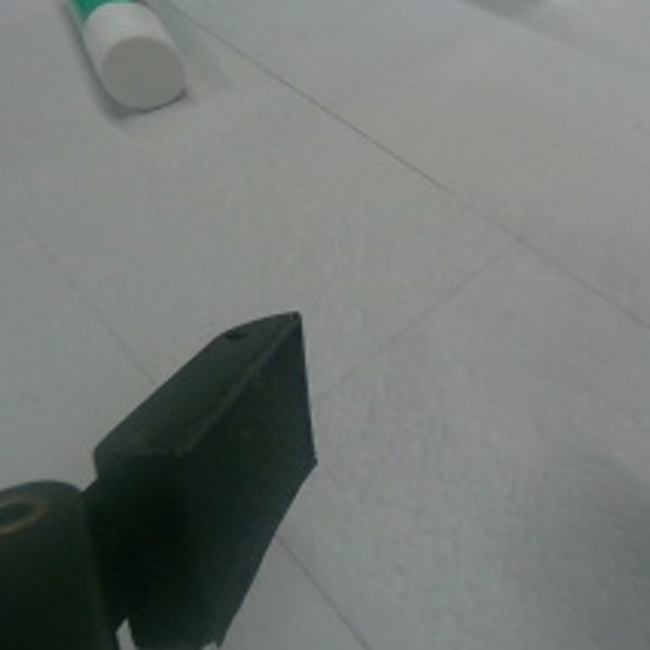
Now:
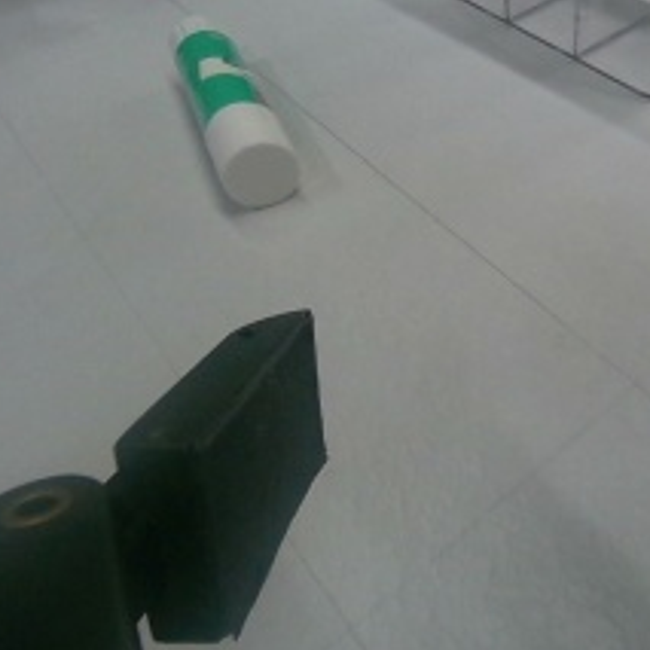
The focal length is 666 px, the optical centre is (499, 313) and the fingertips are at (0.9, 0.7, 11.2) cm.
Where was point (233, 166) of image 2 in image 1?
[111, 61]
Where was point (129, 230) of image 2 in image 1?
[10, 138]
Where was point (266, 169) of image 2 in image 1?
[147, 65]
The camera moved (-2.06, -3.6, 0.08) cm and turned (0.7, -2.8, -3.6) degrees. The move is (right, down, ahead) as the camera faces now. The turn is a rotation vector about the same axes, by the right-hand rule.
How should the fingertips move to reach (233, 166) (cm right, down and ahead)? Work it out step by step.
Same point in image 1: (111, 61)
Lens distortion: small
Without the rotation = (111, 61) rotated by (-0.7, 2.8, 3.6) degrees = (171, 55)
Disparity in y = 55 − 166 = -111 px
Pixels from centre = 55 − 313 = -258 px
Depth = (focal length × move down − pixels from centre × move ahead) / disparity = (666 × (-3.6) − (-258) × 0.08) / (-111) = (-2397.6 − (-20.64)) / (-111) = -2376.96 / (-111) = 21.4 cm
Right of the camera = (x − centre x) × depth / focal length = (233 − 499) × 21.4 / 666 = -8.5 cm
Down from the camera = (y − centre y) × depth / focal length = (166 − 313) × 21.4 / 666 = -4.7 cm
From the fingertips = (right, down, depth) − fingertips = (-8.5, -4.7, 21.4) − (0.9, 0.7, 11.2) = (-9.4, -5.4, 10.2) cm
Between the fingers? no
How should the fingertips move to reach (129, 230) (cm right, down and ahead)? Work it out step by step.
Same point in image 1: (10, 138)
Lens distortion: small
Without the rotation = (10, 138) rotated by (-0.7, 2.8, 3.6) degrees = (71, 124)
Disparity in y = 124 − 230 = -106 px
Pixels from centre = 124 − 313 = -189 px
Depth = (focal length × move down − pixels from centre × move ahead) / disparity = (666 × (-3.6) − (-189) × 0.08) / (-106) = (-2397.6 − (-15.12)) / (-106) = -2382.48 / (-106) = 22.5 cm
Right of the camera = (x − centre x) × depth / focal length = (129 − 499) × 22.5 / 666 = -12.5 cm
Down from the camera = (y − centre y) × depth / focal length = (230 − 313) × 22.5 / 666 = -2.8 cm
From the fingertips = (right, down, depth) − fingertips = (-12.5, -2.8, 22.5) − (0.9, 0.7, 11.2) = (-13.4, -3.5, 11.3) cm
Between the fingers? no
